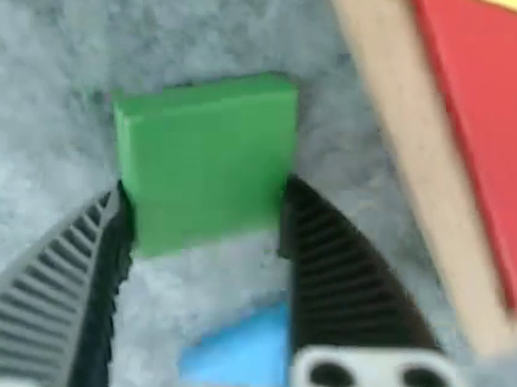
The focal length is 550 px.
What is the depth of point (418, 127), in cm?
10.4
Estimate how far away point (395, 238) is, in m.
0.127
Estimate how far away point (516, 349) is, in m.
0.149
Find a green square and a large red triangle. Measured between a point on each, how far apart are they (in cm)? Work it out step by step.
Green square: at (205, 150), depth ≈ 10.2 cm
Large red triangle: at (512, 71), depth ≈ 9.7 cm
Gap in the image plane ≈ 5.5 cm
Depth gap = 10.2 - 9.7 = 0.5 cm
Straight-line distance = sqrt(gap in the image plane^2 + depth gap^2) = sqrt(5.5^2 + 0.5^2) = 5.5 cm
